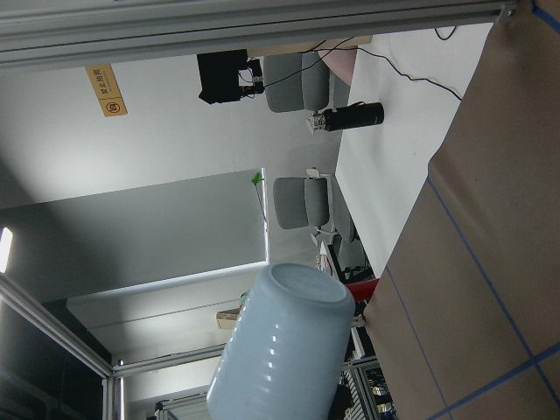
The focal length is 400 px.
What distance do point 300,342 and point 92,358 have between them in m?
1.23

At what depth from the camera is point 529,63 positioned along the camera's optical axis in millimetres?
548

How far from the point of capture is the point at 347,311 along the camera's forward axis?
0.22m

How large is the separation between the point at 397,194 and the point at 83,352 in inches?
41.31

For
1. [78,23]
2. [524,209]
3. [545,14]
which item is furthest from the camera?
[524,209]

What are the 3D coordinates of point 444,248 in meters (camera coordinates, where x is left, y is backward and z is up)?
(-0.344, -0.853, -0.083)

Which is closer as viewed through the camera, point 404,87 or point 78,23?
point 78,23

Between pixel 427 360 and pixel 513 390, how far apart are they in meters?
0.33

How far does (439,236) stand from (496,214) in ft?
0.66

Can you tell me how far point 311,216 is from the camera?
327.0 centimetres

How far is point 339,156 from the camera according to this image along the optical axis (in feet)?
5.87

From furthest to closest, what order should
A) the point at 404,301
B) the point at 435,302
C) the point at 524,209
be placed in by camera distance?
1. the point at 404,301
2. the point at 435,302
3. the point at 524,209

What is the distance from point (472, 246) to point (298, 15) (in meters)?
0.53

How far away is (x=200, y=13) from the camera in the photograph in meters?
0.46

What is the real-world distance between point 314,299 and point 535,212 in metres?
0.52

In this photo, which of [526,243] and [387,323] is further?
[387,323]

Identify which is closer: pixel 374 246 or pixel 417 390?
pixel 417 390

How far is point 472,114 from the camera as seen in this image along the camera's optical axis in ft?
2.25

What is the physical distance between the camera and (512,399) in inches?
28.05

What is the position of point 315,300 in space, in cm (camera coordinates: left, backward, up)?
(-1.8, -21.0, -4.8)

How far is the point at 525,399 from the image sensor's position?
678 millimetres

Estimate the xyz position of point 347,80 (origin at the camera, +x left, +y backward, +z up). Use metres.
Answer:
(-0.259, -1.571, 0.496)

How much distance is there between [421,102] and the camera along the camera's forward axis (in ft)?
3.43
